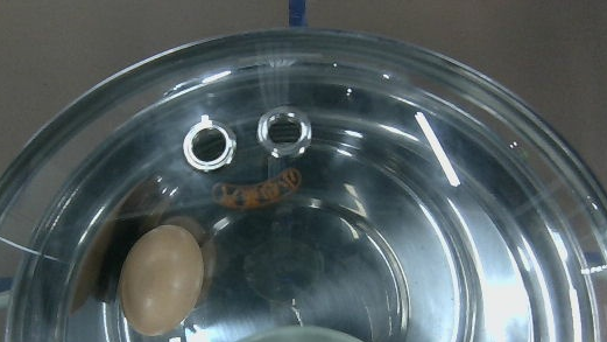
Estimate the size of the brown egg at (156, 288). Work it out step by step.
Actual span ≈ 5.4 cm
Edge pixels: (136, 329), (186, 230)
Span in pixels = √((186 − 136)² + (329 − 230)²) = 111 px
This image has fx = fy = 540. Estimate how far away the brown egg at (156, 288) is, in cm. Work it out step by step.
Depth = focal length × actual span / span in pixels = 540 × 5.4 / 111 = 26.3 cm
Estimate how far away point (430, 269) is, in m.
0.280
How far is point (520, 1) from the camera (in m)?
0.318
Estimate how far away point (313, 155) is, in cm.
25.3
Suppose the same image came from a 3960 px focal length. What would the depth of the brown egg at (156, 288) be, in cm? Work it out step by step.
Depth = focal length × actual span / span in pixels = 3960 × 5.4 / 111 = 192.6 cm
